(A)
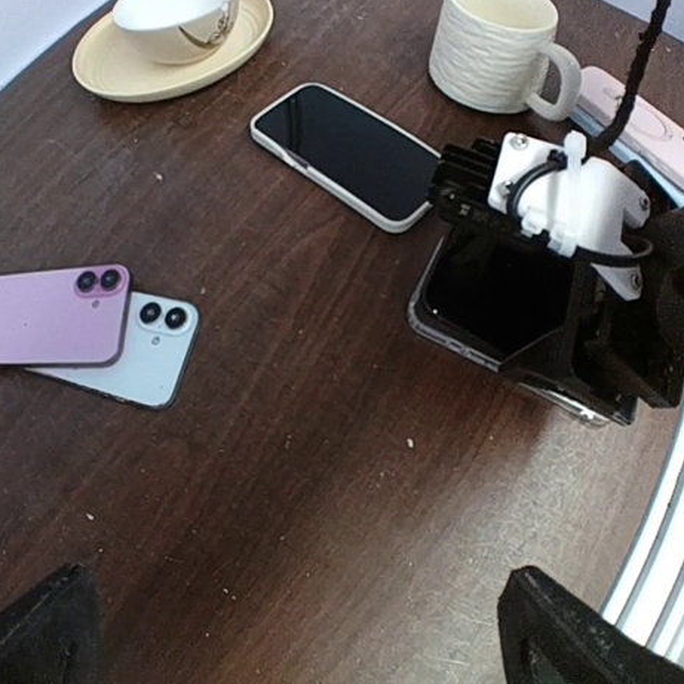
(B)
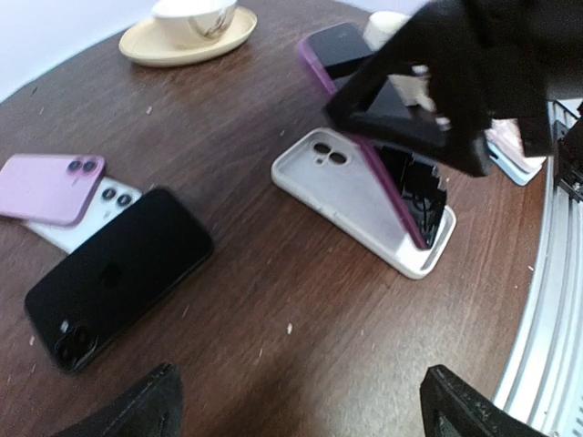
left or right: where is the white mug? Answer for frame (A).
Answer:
right
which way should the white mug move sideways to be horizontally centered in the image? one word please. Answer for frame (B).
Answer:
right
